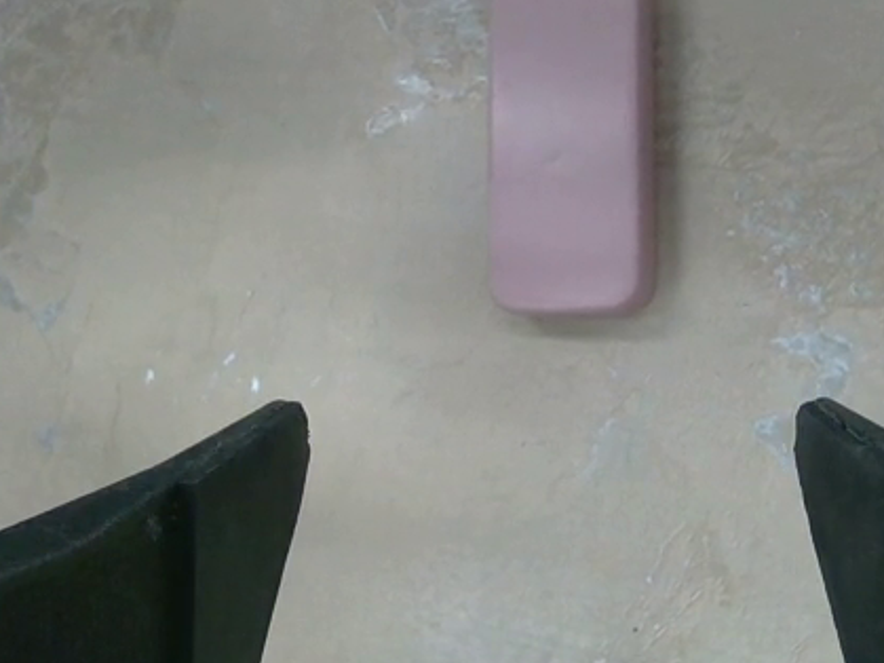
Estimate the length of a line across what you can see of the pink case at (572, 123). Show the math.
Real size ≈ 7.0 cm
Edge pixels: (490, 123), (650, 123)
Apparent size = 650 − 490 = 160 px
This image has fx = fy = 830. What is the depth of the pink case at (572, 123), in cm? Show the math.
Distance from the camera = focal length × real size ÷ apparent size = 830 × 7.0 ÷ 160 = 36.3 cm
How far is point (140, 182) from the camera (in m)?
0.466
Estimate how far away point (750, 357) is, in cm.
34.9
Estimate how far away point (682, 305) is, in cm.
35.9
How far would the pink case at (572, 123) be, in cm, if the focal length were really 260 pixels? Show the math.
Distance from the camera = focal length × real size ÷ apparent size = 260 × 7.0 ÷ 160 = 11.4 cm
